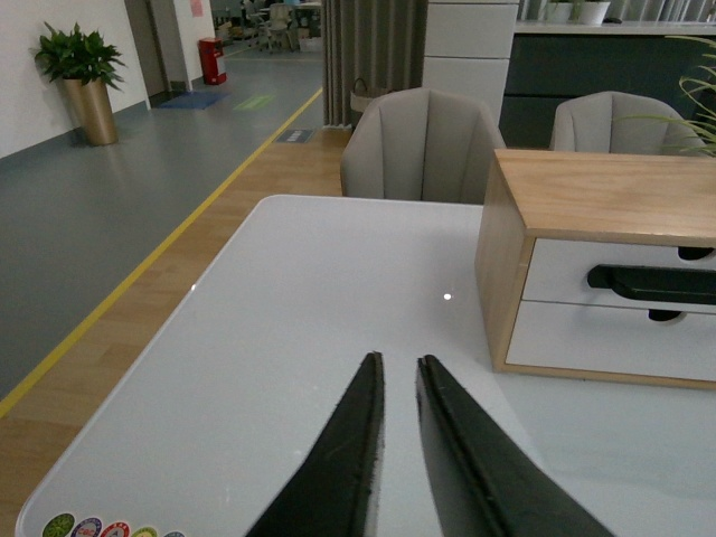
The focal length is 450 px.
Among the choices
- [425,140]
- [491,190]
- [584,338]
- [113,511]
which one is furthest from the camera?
[425,140]

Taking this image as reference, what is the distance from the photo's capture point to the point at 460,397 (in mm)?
82

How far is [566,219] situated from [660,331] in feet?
0.561

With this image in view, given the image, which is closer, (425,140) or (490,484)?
(490,484)

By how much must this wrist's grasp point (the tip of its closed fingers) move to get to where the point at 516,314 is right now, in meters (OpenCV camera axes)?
(0.166, 0.023, 0.390)

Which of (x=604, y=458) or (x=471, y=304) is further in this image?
(x=471, y=304)

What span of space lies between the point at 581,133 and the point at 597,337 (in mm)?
905

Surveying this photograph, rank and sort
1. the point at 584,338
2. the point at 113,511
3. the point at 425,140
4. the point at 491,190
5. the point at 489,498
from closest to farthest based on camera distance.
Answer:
1. the point at 489,498
2. the point at 113,511
3. the point at 584,338
4. the point at 491,190
5. the point at 425,140

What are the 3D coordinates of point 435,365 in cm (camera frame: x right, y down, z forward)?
(1.7, 1.9, 9.5)

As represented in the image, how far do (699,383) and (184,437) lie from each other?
0.589m

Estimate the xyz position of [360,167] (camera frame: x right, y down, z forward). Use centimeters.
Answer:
(0.8, -26.7, 111.0)

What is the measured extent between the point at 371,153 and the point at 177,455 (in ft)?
2.823

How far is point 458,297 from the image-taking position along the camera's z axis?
696mm

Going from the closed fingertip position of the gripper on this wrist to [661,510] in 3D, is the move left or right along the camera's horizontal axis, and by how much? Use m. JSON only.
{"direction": "right", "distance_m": 0.272}

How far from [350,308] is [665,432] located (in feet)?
1.353

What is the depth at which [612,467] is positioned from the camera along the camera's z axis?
0.442 metres

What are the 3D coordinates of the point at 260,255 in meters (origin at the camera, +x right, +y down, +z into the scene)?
(-0.177, -0.035, 0.809)

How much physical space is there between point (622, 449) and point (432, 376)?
478mm

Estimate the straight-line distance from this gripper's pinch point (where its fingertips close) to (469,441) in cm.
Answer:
3.2

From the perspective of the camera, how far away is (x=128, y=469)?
441mm

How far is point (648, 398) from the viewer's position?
0.515 meters

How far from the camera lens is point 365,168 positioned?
1.124m

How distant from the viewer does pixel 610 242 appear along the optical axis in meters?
0.434

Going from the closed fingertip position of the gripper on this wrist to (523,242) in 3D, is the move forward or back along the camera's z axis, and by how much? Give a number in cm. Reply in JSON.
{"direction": "forward", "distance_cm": 34.2}

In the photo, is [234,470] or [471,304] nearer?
[234,470]

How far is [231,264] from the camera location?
2.563ft

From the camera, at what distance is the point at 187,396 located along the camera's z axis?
524 mm
